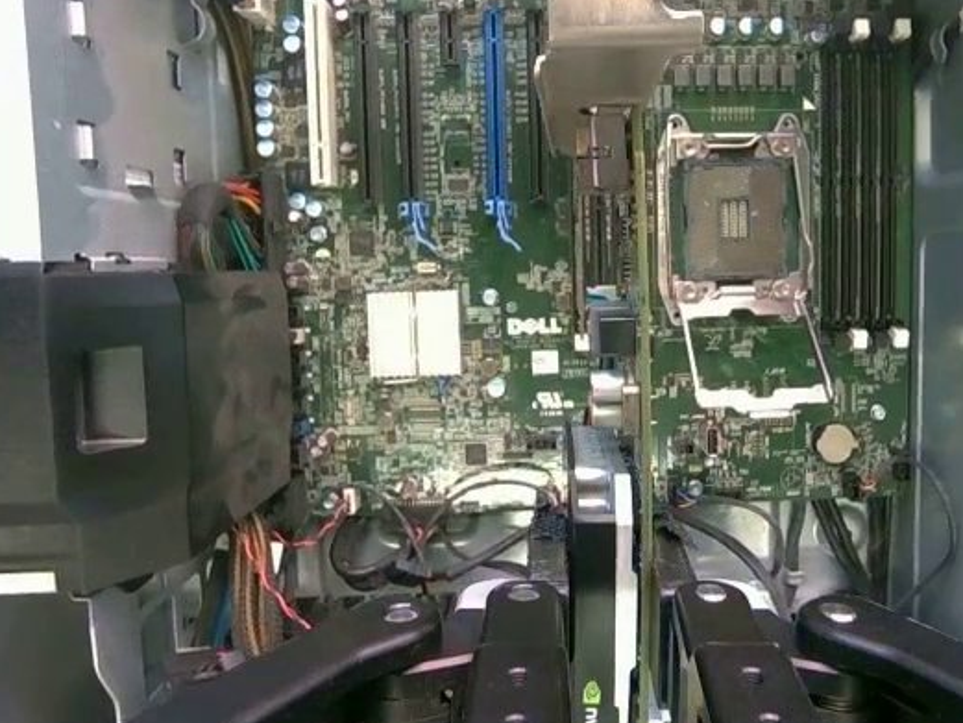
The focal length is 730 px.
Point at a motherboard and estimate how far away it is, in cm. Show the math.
Location: (463, 261)
Edge pixels: (287, 195), (910, 182)
Apparent size = √((910 − 287)² + (195 − 182)²) = 623 px
Real size ≈ 30.5 cm
Distance = focal length × real size ÷ apparent size = 730 × 30.5 ÷ 623 = 35.7 cm
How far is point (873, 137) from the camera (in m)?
0.359
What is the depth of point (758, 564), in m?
0.379
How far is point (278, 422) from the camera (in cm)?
32.0
